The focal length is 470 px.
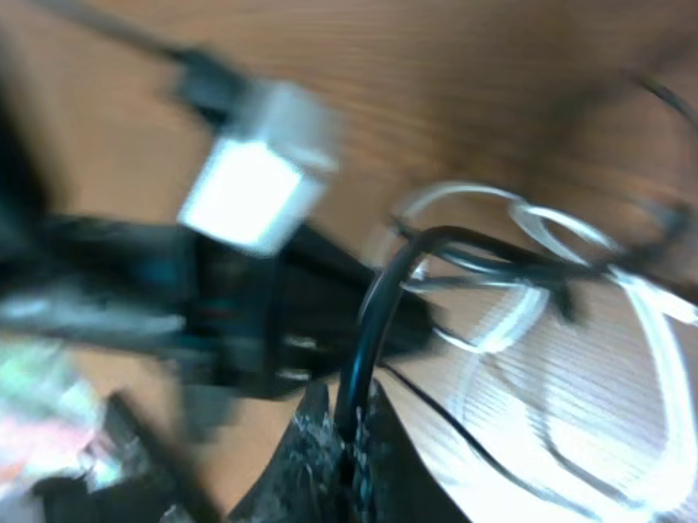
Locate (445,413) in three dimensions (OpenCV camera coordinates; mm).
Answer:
(65, 102, 320)

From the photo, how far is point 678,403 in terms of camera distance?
23.3 cm

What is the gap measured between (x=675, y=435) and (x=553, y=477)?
68mm

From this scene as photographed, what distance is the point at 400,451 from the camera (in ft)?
0.220

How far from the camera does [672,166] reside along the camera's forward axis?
0.788 ft

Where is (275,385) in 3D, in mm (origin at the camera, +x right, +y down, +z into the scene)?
(-30, 50, 190)

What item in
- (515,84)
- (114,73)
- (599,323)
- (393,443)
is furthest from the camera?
(114,73)

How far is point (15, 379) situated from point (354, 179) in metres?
0.915

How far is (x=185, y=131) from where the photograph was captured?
0.598 metres

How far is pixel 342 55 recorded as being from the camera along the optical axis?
0.409 m

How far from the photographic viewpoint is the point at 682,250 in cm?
23.5

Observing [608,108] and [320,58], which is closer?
[608,108]

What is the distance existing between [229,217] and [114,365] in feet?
2.183

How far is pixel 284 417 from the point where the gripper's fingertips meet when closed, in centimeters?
36.1

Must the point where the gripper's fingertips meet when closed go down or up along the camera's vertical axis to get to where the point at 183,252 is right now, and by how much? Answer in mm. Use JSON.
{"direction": "up", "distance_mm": 38}

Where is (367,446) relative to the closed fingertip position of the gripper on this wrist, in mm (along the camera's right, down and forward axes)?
(6, -6, -24)

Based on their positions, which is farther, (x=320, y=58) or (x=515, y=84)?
(x=320, y=58)

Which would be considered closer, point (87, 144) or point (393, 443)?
point (393, 443)

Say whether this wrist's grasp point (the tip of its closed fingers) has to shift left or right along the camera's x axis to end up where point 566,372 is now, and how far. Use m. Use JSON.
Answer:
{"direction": "right", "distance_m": 0.125}

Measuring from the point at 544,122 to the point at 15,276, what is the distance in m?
0.281

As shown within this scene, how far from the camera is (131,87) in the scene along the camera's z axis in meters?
0.732

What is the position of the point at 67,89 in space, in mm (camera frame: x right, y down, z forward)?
(-512, -313, 834)

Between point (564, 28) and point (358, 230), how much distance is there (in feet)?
0.637

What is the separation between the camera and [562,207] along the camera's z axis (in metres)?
0.276

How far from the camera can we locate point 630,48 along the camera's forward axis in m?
0.257

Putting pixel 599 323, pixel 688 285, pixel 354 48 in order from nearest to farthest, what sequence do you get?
1. pixel 688 285
2. pixel 599 323
3. pixel 354 48

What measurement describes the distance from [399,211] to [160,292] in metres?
0.217
